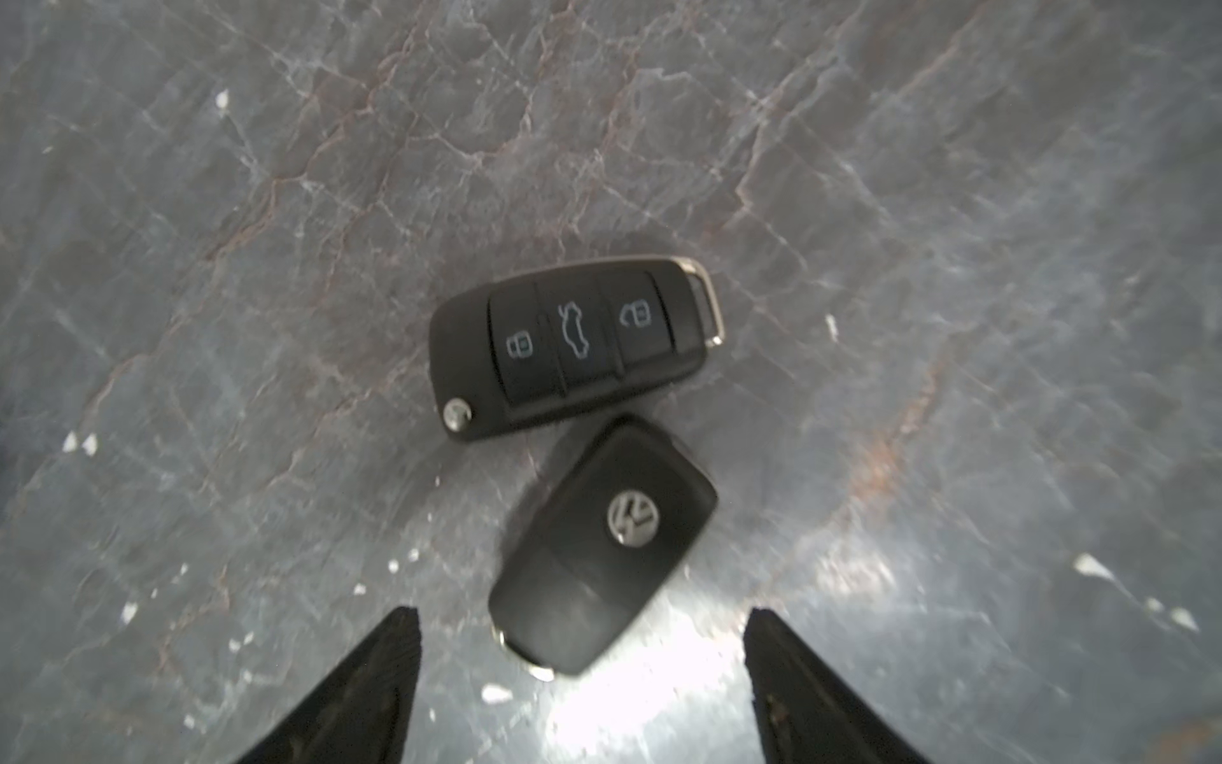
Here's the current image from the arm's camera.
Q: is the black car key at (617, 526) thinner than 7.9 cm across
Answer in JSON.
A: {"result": true}
